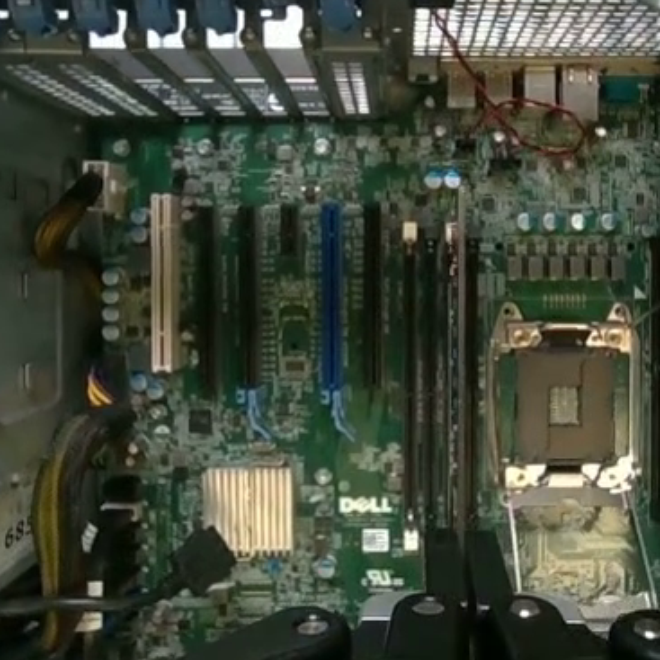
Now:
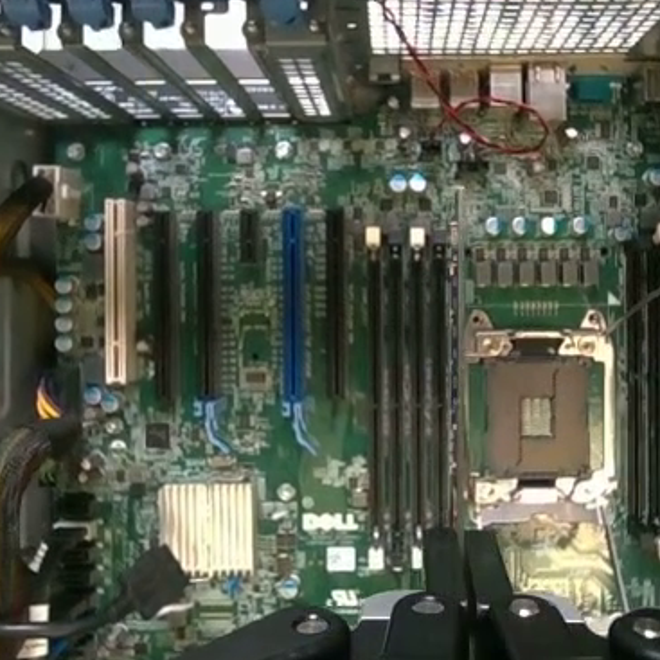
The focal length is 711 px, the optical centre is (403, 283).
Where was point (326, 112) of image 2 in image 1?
[365, 110]
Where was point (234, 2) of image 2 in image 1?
[292, 10]
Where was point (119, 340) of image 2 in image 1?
[165, 330]
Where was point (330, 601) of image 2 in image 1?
[364, 580]
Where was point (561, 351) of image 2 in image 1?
[589, 343]
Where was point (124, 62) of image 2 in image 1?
[180, 62]
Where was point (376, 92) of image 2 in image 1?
[413, 92]
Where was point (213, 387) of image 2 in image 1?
[254, 375]
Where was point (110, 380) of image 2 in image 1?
[156, 368]
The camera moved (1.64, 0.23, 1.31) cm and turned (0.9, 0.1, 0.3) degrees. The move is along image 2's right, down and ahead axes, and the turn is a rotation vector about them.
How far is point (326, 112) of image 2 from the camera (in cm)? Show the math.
Match in image 1: (365, 110)
Lens distortion: small
With the camera's turn undone = (365, 110) rotated by (-0.9, -0.1, -0.3) degrees = (363, 122)
Shift in x = 363 - 326 = 37 px
Pixels from centre = 363 - 403 = -40 px
Depth = (focal length × move right - pixels from centre × move ahead) / shift = (711 × 1.64 - (-40) × 1.31) / 37 = (1166.04 - (-52.4)) / 37 = 1218.44 / 37 = 32.9 cm
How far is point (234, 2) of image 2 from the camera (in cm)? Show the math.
Match in image 1: (292, 10)
Lens distortion: small
With the camera's turn undone = (292, 10) rotated by (-0.9, -0.1, -0.3) degrees = (290, 23)
Shift in x = 290 - 234 = 56 px
Pixels from centre = 290 - 403 = -113 px
Depth = (focal length × move right - pixels from centre × move ahead) / shift = (711 × 1.64 - (-113) × 1.31) / 56 = (1166.04 - (-148.03)) / 56 = 1314.07 / 56 = 23.5 cm
